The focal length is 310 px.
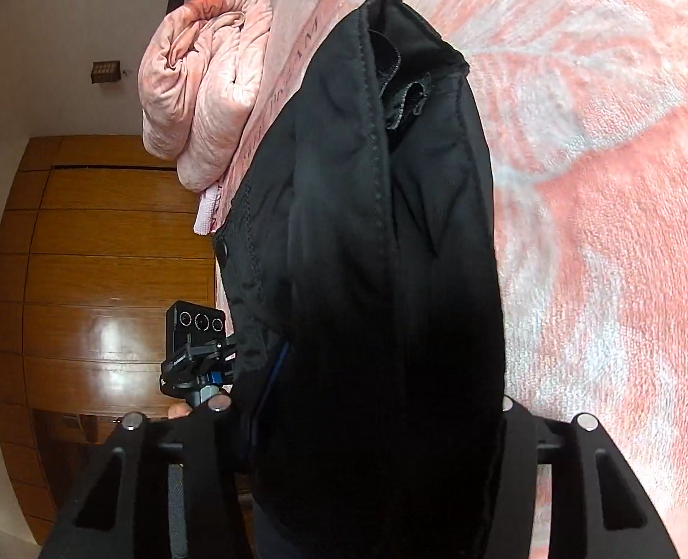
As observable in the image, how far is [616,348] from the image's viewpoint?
0.065 m

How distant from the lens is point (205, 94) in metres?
0.661

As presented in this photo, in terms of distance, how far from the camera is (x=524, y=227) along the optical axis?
0.326ft

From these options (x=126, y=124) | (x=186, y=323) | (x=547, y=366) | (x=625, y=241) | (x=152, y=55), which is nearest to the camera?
(x=625, y=241)

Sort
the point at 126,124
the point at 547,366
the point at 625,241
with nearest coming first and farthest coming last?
the point at 625,241
the point at 547,366
the point at 126,124

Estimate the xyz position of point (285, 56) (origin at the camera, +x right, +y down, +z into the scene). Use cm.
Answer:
(-11.4, -41.1, 45.6)

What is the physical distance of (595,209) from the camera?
73 millimetres

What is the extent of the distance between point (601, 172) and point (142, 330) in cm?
246.2

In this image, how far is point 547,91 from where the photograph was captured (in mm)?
82

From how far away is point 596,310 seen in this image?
7.3 centimetres

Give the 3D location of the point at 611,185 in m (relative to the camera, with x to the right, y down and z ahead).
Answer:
(0.085, -0.029, 0.067)

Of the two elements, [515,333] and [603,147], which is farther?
[515,333]

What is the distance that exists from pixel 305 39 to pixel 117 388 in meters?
2.405

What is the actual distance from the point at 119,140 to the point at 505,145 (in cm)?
315.3

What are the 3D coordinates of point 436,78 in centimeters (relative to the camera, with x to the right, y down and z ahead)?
(3.6, -8.0, 10.0)

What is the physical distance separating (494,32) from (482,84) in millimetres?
31

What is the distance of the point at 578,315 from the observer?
7.9 cm

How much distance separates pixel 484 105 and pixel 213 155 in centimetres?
92.8

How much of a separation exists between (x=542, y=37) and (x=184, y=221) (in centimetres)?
260.1

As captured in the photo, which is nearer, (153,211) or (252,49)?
(252,49)

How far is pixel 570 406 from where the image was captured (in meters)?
0.077

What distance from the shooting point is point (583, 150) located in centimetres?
7.4

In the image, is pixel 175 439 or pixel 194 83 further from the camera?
pixel 194 83
